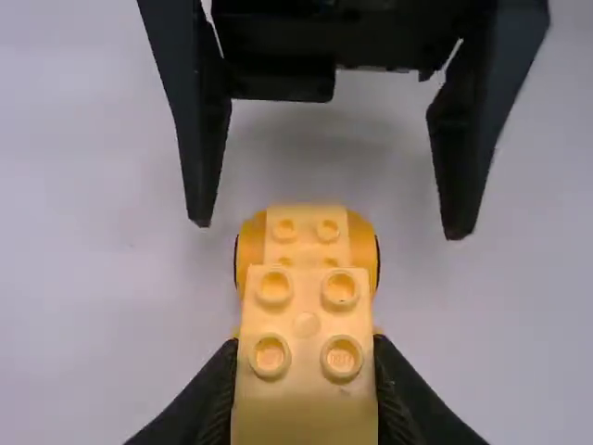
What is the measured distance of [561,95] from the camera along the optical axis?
0.799 ft

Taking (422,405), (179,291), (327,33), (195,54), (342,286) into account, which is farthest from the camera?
(179,291)

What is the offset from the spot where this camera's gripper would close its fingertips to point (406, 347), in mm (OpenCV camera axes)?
(43, 17, 60)

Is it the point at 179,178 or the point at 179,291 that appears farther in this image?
the point at 179,178

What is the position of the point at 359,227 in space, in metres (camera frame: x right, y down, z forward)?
(0.020, 0.001, 0.133)

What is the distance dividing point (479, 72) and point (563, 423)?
0.137 meters

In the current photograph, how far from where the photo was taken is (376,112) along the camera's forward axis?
0.232m

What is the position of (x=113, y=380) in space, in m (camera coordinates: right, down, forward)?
(-0.078, 0.063, 0.146)

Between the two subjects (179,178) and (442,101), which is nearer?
(442,101)

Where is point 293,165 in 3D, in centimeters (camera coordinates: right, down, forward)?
(-0.6, -3.5, 20.7)

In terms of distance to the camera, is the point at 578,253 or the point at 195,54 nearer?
the point at 195,54

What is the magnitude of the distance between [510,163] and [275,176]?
0.137m

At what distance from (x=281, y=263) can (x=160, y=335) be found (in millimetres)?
72

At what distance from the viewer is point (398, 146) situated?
216 mm

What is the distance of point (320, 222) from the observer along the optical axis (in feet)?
0.435

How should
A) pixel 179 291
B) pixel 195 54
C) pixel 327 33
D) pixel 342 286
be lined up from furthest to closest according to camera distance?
pixel 179 291 > pixel 327 33 > pixel 195 54 > pixel 342 286

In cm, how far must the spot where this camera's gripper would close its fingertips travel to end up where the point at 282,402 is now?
1.7

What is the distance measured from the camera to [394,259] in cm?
17.6

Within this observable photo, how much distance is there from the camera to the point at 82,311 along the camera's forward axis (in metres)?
0.160

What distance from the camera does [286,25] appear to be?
0.140 meters

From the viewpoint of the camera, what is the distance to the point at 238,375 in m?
0.083

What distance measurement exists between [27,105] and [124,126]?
71 mm

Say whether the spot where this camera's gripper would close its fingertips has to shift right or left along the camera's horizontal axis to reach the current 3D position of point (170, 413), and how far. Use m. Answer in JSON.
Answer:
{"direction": "left", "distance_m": 0.023}

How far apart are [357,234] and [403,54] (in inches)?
3.23

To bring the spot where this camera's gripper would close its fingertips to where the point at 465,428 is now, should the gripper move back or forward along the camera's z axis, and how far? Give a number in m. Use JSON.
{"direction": "back", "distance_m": 0.041}

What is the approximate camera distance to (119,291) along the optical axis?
16.6 centimetres

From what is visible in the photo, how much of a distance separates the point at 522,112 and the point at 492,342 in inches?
6.27
